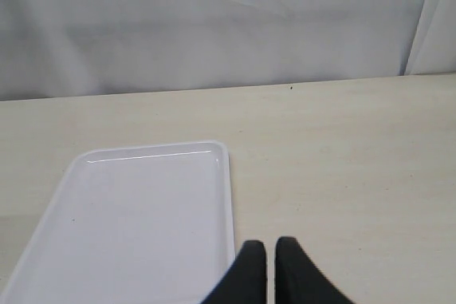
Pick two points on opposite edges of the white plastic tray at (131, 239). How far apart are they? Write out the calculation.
True size ~ 19.6 cm
Edge pixels: (29, 241), (232, 224)
Size in pixels = sqrt((232 - 29)**2 + (241 - 224)**2) = 204 px
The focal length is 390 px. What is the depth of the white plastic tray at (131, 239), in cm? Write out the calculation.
Distance from the camera = focal length * true size / size in pixels = 390 * 19.6 / 204 = 37.5 cm
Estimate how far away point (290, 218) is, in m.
0.40
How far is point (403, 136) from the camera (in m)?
0.53
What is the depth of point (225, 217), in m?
0.40
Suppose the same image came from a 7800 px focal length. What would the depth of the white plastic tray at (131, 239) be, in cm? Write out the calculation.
Distance from the camera = focal length * true size / size in pixels = 7800 * 19.6 / 204 = 749.4 cm
